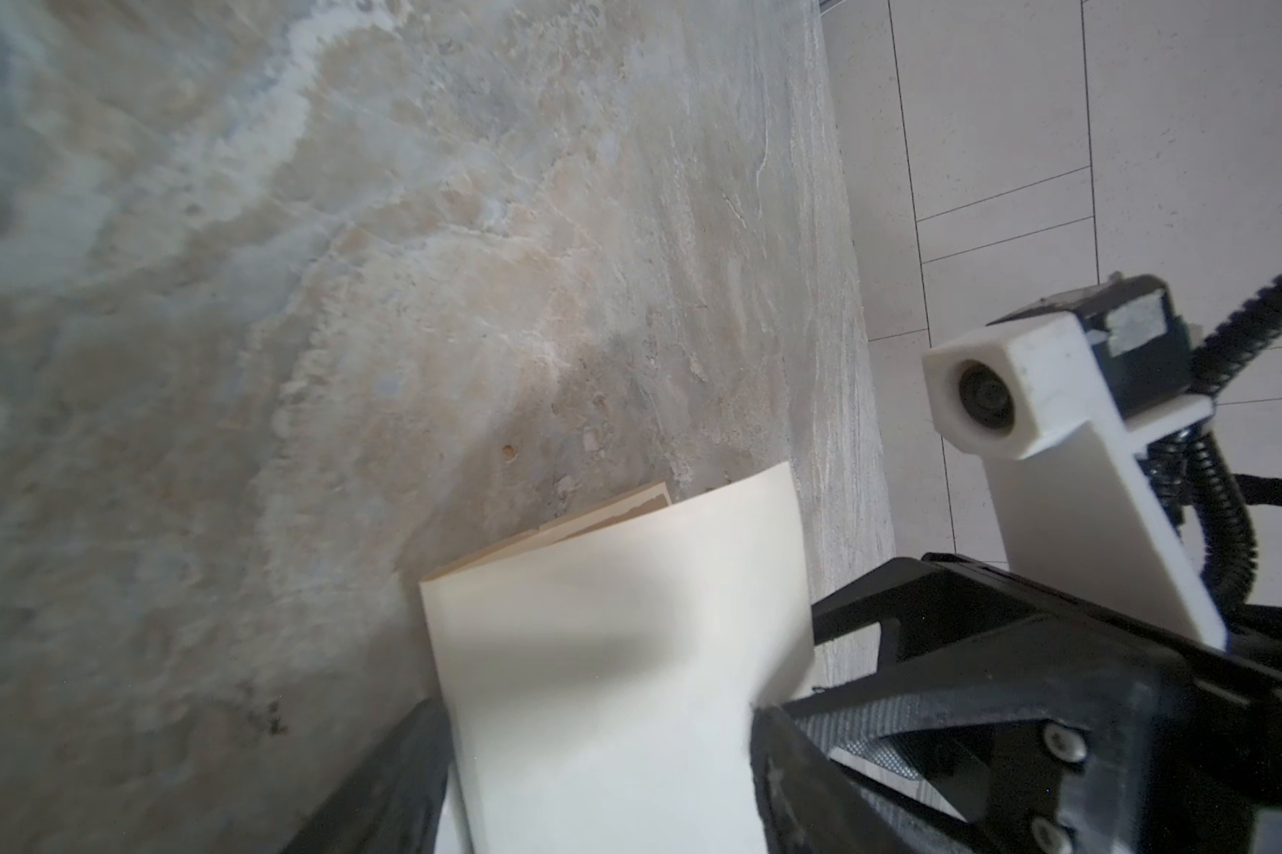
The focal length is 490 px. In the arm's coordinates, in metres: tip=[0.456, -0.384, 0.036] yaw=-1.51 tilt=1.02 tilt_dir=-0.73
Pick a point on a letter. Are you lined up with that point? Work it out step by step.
Letter: pixel (606, 645)
Spot straight below the gripper: (536, 708)
Offset right in the image ≈ 0.013 m
Offset up in the image ≈ 0.011 m
Image right, in the arm's axes = (cos(yaw), sin(yaw)) = (cos(-1.51), sin(-1.51)) = (0.061, -0.998)
Image up, in the arm's axes = (-sin(yaw), cos(yaw)) = (0.998, 0.061)
Move = offset right × image right + offset up × image up = 0.013 × (0.061, -0.998) + 0.011 × (0.998, 0.061) = (0.012, -0.012) m
Target = tip + move = (0.456, -0.384) + (0.012, -0.012) = (0.468, -0.396) m
Length of the move = √(0.012² + (-0.012)²) = 0.017 m
Lined up (within 0.02 m)? 0.017 < 0.02, so yes
